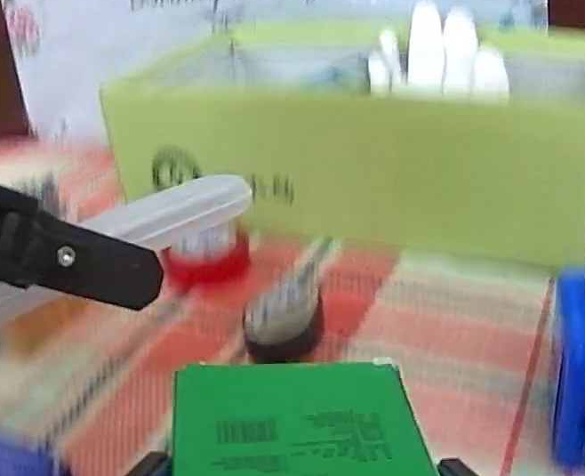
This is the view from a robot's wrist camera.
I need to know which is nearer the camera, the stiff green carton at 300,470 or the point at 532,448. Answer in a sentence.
When the stiff green carton at 300,470 and the point at 532,448 are compared by distance to the camera, the closer is the stiff green carton at 300,470.
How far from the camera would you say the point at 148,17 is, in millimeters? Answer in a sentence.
The distance from the camera to the point at 148,17 is 532 millimeters.
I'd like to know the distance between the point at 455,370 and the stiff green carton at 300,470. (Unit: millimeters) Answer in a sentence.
distance from the point at 455,370 to the stiff green carton at 300,470 is roughly 166 millimeters
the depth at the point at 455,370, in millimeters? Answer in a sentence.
In camera coordinates, the point at 455,370 has a depth of 266 millimeters.
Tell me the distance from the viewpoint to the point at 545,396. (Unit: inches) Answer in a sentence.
The depth of the point at 545,396 is 9.7 inches.
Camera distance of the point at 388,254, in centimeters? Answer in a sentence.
The point at 388,254 appears at a camera distance of 35.0 centimeters.
